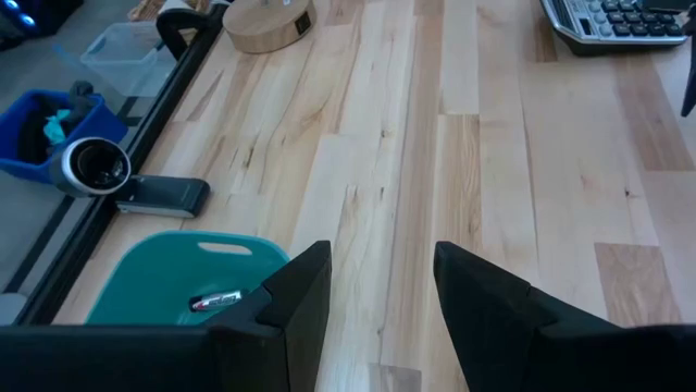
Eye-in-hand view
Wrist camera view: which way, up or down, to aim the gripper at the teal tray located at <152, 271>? down
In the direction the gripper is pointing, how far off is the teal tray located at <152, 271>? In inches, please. 6 inches
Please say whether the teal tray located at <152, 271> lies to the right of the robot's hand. nope
